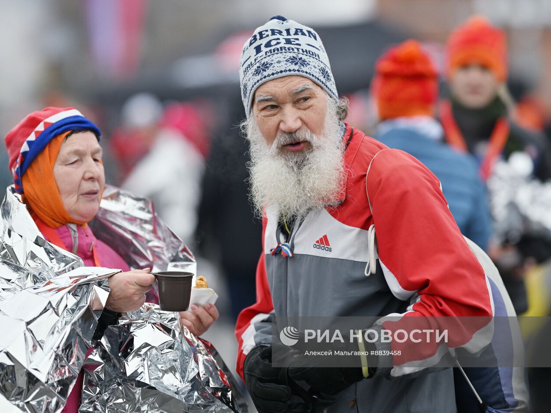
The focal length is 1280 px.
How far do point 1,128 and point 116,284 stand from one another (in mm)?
11001

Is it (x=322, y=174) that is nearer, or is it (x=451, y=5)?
(x=322, y=174)

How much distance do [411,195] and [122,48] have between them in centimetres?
1656

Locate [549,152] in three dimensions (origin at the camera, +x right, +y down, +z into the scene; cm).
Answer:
(203, -40, 950)

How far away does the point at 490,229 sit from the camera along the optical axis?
8371 mm

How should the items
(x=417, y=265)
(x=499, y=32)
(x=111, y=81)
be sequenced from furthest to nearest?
(x=111, y=81) > (x=499, y=32) > (x=417, y=265)

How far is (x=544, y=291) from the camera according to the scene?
9193 millimetres

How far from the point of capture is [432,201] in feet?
13.0

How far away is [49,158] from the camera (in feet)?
16.3

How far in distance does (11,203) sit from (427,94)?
428 centimetres

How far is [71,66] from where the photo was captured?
1913 centimetres

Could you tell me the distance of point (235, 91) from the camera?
9179 millimetres

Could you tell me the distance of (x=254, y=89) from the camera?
4609 mm

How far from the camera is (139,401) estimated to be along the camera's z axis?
4.54 m

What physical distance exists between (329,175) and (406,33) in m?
12.0

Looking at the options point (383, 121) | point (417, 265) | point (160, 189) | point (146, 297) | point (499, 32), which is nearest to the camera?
point (417, 265)

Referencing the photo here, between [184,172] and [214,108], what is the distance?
9.82 feet

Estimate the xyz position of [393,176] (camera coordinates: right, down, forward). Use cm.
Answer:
(37, -9, 404)

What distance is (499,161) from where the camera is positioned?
9403 millimetres

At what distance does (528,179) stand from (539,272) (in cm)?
67

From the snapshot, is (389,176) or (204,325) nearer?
(389,176)

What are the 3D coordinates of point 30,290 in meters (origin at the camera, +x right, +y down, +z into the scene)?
(-0.81, 0.28, 4.24)

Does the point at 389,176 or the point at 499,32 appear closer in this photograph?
the point at 389,176
